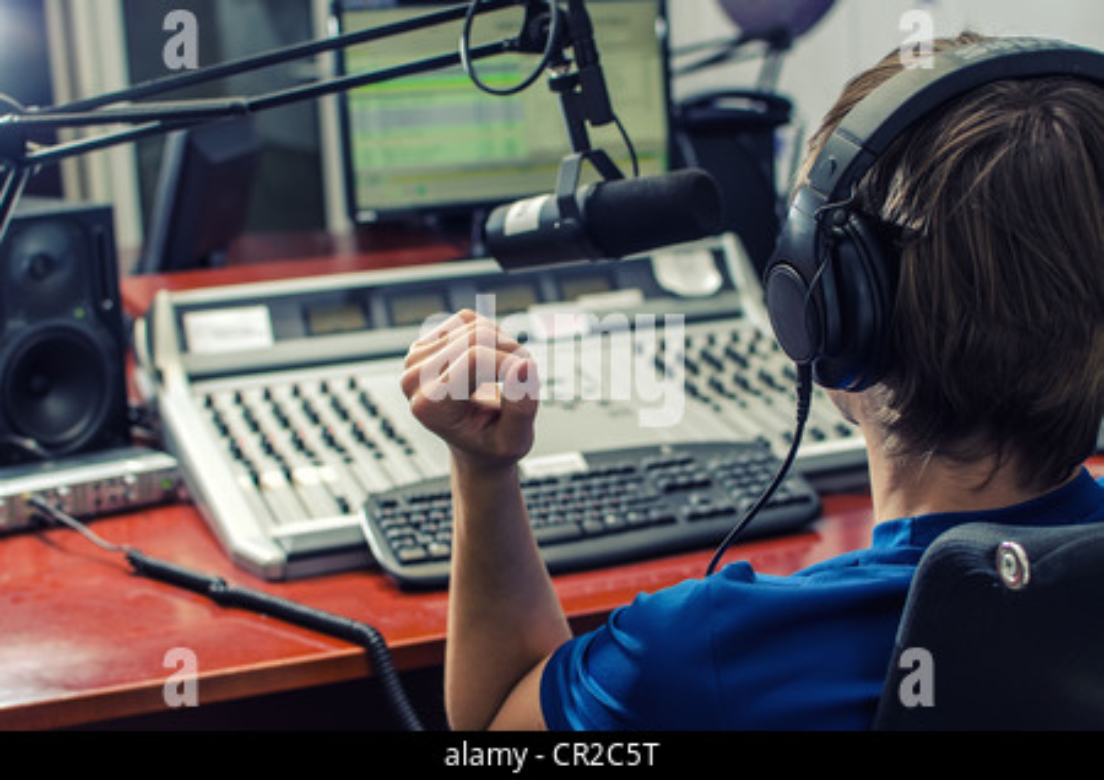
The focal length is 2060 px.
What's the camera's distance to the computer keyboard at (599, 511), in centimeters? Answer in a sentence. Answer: In this image, the depth of the computer keyboard at (599, 511) is roughly 181.6 cm.
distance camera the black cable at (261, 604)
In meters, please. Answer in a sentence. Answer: The distance from the camera to the black cable at (261, 604) is 1.680 m.
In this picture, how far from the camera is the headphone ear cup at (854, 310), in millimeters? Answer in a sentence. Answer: The depth of the headphone ear cup at (854, 310) is 1327 mm.
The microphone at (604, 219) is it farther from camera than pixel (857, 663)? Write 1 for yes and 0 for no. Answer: 1
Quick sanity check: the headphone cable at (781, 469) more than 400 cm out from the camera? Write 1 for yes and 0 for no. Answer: 0
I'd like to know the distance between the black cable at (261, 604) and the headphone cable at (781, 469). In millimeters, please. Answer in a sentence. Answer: The Euclidean distance from the black cable at (261, 604) to the headphone cable at (781, 469) measures 460 mm.
